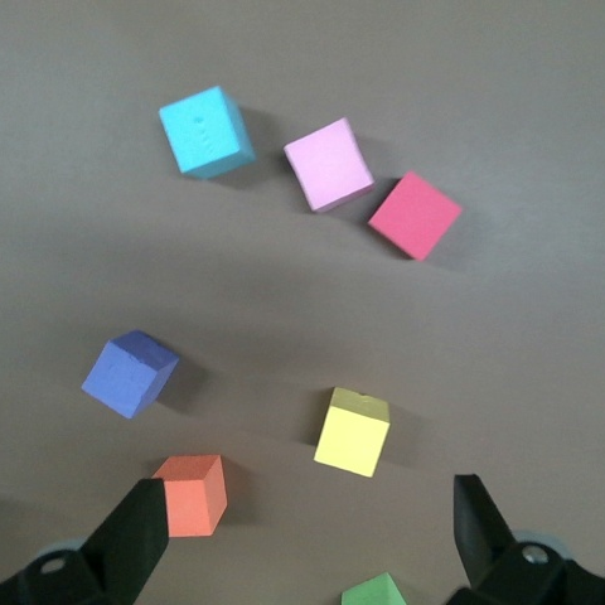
For the light blue block near [204, 126], the stationary target, which direction must the pink block near [328, 163] be moved horizontally in the image? -> left
With the gripper held still, toward which side of the image should the red block near [193, 478] be moved to come in line with it? -> right
In the image, should the red block near [193, 478] move up or down to reach the light blue block near [204, 126]? -> up
On the screen, which way vertically is the pink block near [328, 163] from the red block near [193, 478]? Up or down? -> up
